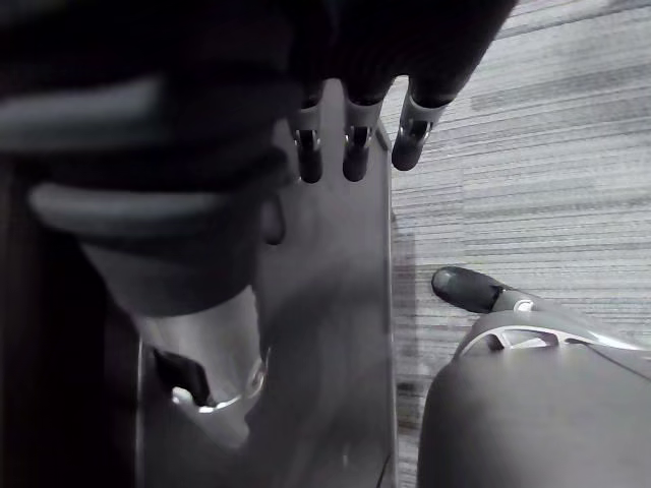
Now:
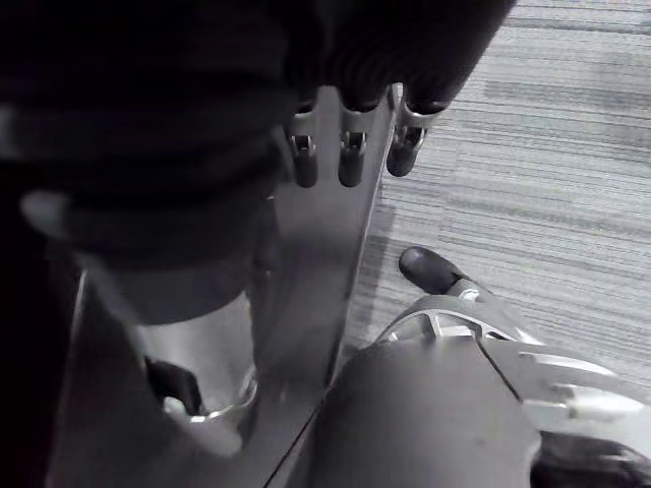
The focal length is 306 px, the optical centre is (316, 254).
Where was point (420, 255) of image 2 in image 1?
[452, 275]
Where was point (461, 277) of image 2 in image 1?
[501, 287]
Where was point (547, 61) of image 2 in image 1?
[525, 63]
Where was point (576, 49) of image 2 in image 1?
[550, 44]
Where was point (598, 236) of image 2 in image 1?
[634, 213]
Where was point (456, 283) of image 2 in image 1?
[499, 295]
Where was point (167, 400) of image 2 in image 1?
on the gripper
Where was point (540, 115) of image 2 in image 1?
[534, 113]
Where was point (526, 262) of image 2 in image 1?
[566, 258]
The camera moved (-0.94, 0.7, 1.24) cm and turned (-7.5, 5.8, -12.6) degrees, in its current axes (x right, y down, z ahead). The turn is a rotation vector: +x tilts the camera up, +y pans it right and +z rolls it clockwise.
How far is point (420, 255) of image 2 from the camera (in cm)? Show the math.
Match in image 1: (452, 275)
Lens distortion: small
Without the rotation = (452, 275) rotated by (7.5, -5.8, 12.6) degrees = (413, 260)
Parallax in x = 413 - 420 = -7 px, too small to triangulate
Depth ≈ 60.7 cm
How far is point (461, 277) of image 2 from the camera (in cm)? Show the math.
Match in image 1: (501, 287)
Lens distortion: small
Without the rotation = (501, 287) rotated by (7.5, -5.8, 12.6) degrees = (453, 280)
Parallax in x = 453 - 461 = -8 px, too small to triangulate
Depth ≈ 56.2 cm
